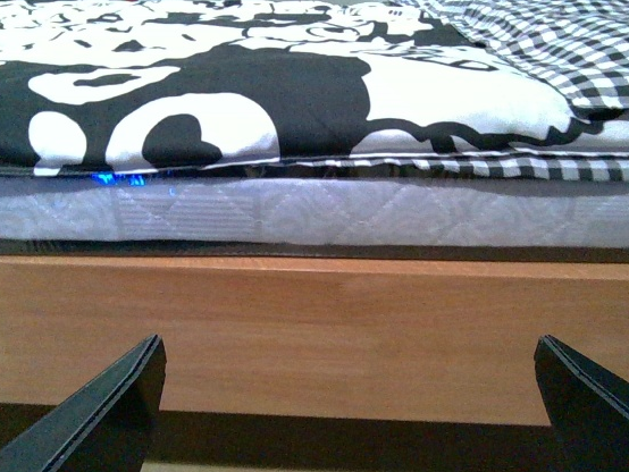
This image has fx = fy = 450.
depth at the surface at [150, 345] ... 0.091m.
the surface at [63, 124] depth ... 0.299m.
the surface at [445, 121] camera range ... 0.294m.
